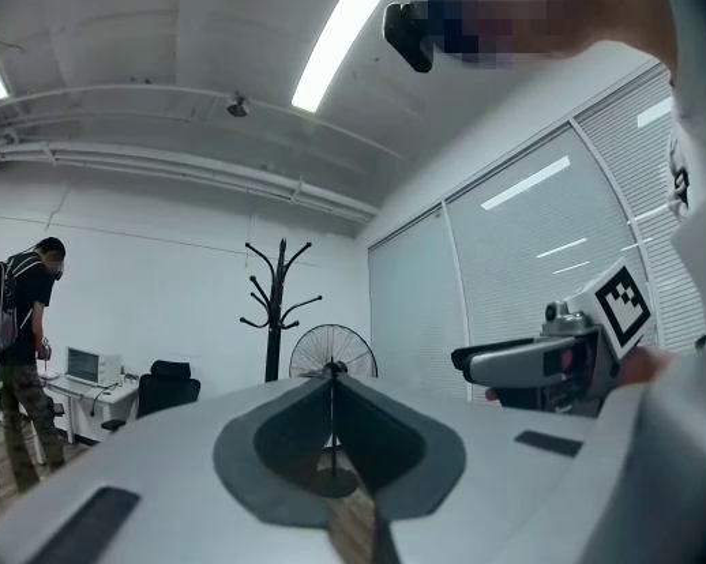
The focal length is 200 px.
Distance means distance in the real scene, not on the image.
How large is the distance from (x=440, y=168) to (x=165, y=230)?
8.998 ft

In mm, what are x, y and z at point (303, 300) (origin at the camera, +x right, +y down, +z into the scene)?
(-536, 202, 2167)

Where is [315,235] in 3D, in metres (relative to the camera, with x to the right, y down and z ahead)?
(-0.460, -0.587, 2.474)

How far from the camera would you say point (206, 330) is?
1.600 metres

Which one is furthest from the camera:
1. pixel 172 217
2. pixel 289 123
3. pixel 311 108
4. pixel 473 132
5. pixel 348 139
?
pixel 348 139

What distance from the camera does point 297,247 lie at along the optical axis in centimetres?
230.7

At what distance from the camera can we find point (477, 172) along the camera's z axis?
4.321 ft

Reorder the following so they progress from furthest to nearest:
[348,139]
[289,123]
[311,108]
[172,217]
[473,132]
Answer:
1. [348,139]
2. [289,123]
3. [172,217]
4. [473,132]
5. [311,108]

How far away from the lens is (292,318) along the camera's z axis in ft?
6.742

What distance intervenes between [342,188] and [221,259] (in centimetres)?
174.9

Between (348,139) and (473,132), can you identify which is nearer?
(473,132)

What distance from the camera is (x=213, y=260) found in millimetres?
1779

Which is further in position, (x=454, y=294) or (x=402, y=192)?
(x=402, y=192)

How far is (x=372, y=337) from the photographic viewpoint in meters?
2.137

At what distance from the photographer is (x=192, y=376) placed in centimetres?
142.8

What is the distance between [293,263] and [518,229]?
204.6 cm

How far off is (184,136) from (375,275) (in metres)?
2.776

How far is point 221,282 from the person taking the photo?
1.777 meters

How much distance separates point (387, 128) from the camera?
212.6 cm

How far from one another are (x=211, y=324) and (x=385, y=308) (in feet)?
5.551

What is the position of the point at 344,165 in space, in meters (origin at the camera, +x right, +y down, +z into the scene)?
(-0.082, -1.359, 2.194)

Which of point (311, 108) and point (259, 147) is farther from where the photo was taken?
point (259, 147)

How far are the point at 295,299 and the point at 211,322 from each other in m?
0.869
